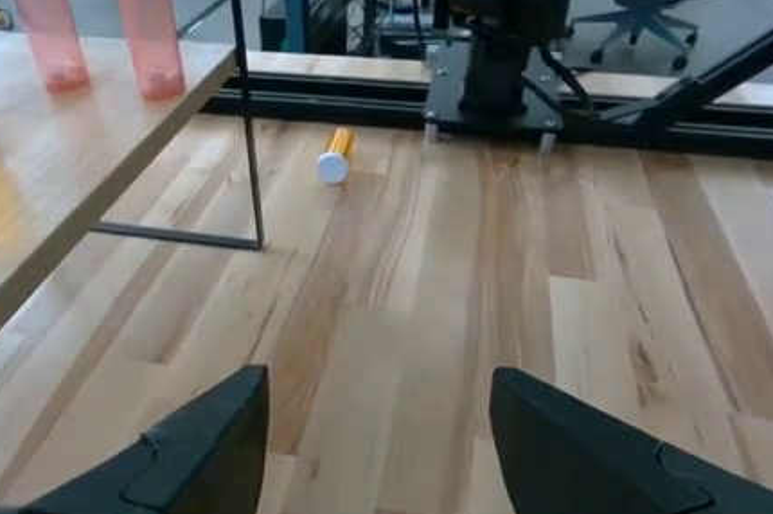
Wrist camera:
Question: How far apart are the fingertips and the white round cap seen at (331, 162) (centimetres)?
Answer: 39.9 centimetres

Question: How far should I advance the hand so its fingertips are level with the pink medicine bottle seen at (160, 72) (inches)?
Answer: 7.7 inches

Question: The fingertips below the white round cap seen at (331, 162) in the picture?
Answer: yes

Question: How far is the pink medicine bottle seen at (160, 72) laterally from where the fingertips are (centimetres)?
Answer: 9.5 centimetres to the left

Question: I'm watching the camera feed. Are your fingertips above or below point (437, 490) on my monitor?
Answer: above

